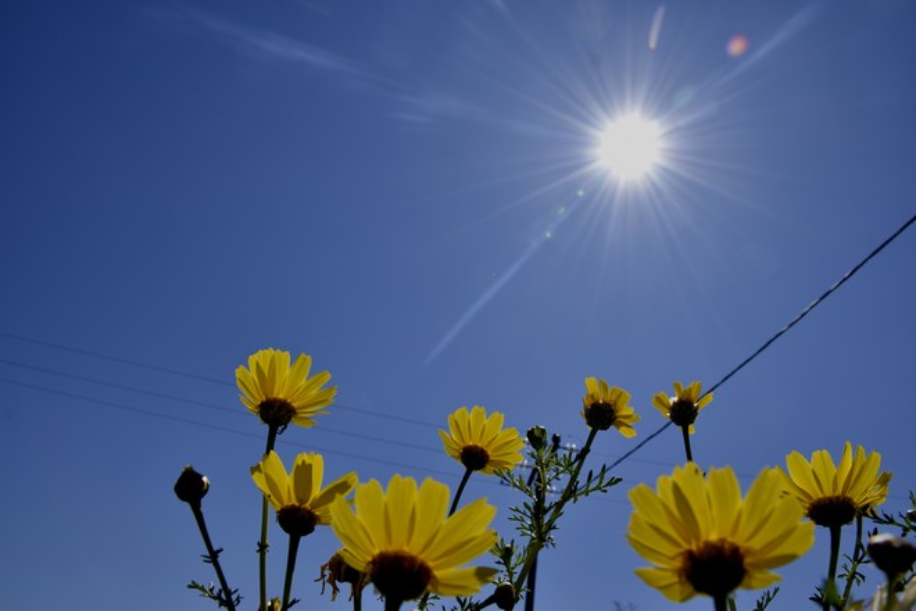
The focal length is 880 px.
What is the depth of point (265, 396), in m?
0.34
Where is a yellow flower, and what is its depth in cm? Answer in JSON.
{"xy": [715, 532], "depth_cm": 21.8}
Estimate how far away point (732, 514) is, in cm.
21.7
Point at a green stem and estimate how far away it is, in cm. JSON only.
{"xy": [554, 513], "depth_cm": 36.6}
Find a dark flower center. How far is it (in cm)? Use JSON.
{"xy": [715, 568], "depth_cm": 21.1}
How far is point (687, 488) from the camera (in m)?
0.22
